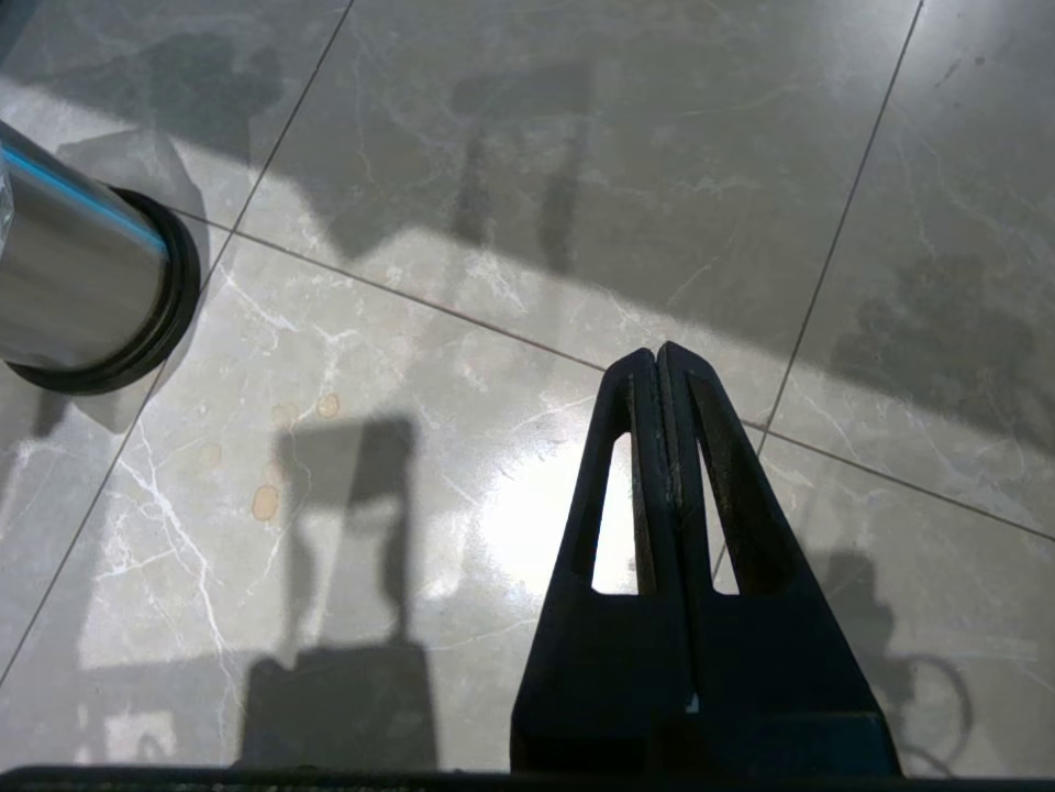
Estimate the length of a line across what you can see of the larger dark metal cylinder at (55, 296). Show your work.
Real size: about 19.9 cm
Edges: (17, 371), (110, 190)
Size in pixels = sqrt((110 - 17)^2 + (371 - 190)^2) = 203 px
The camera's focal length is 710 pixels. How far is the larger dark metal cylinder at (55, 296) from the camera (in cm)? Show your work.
Depth = focal length * real size / size in pixels = 710 * 19.9 / 203 = 69.6 cm
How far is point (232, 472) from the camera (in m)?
0.697
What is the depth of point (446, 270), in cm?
71.8
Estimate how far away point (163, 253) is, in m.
0.712
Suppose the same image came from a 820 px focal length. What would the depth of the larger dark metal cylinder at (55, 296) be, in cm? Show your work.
Depth = focal length * real size / size in pixels = 820 * 19.9 / 203 = 80.4 cm
